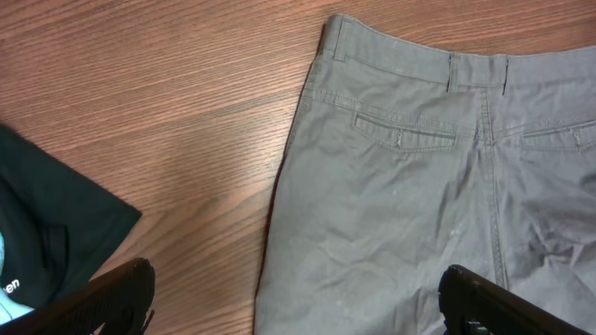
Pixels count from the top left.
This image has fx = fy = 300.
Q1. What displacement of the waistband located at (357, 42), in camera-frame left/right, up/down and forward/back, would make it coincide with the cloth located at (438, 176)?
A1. 10.3 cm to the right, 15.9 cm down, 1.4 cm forward.

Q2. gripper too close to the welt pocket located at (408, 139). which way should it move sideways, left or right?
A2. Left.

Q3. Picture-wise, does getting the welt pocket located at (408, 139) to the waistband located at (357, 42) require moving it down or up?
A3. Up.

